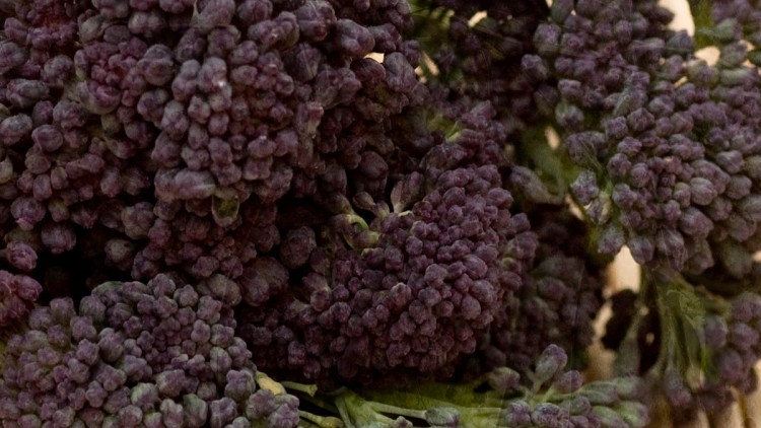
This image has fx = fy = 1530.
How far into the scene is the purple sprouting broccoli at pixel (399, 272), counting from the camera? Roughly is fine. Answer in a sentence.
From where the picture was taken, the purple sprouting broccoli at pixel (399, 272) is about 25 cm away.
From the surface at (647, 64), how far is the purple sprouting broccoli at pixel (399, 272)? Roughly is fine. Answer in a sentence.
Between the surface at (647, 64) and the purple sprouting broccoli at pixel (399, 272), the distance is 5 cm.
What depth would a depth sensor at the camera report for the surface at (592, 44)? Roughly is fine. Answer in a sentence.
The surface at (592, 44) appears at a camera distance of 26 cm.
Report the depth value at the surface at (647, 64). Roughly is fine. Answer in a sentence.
In this image, the depth of the surface at (647, 64) is roughly 26 cm.
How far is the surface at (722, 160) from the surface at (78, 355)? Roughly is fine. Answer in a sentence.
The distance from the surface at (722, 160) to the surface at (78, 355) is 11 cm.
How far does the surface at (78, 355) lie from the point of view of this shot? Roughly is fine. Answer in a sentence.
Measured from the camera, the surface at (78, 355) is 23 cm away.
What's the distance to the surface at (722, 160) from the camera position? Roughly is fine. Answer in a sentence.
The distance between the lens and the surface at (722, 160) is 25 cm.
